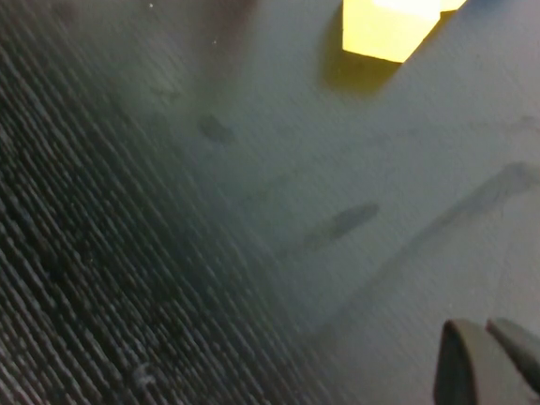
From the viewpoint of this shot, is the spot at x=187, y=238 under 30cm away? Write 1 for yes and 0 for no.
1

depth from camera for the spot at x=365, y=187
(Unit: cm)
27.9

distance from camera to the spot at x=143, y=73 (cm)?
26.3

